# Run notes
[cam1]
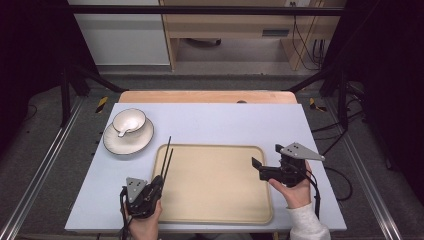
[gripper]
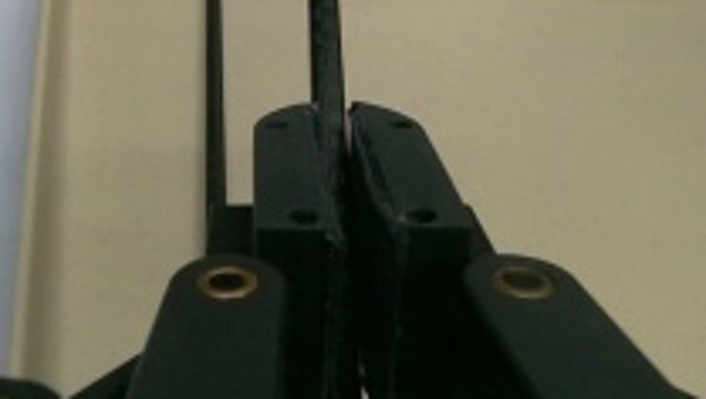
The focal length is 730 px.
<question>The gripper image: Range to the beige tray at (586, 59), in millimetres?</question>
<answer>262 mm, roughly.</answer>
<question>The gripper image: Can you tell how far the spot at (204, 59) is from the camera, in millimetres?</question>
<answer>About 209 mm.</answer>
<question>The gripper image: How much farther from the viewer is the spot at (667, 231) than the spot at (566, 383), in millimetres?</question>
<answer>I'd say 160 mm.</answer>
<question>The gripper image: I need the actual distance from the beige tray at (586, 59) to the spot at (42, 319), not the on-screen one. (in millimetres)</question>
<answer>Around 199 mm, point to point.</answer>
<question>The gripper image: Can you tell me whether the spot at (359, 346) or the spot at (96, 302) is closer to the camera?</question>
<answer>The closer one is the spot at (359, 346).</answer>
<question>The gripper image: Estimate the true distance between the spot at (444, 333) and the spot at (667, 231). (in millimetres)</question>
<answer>Approximately 162 mm.</answer>
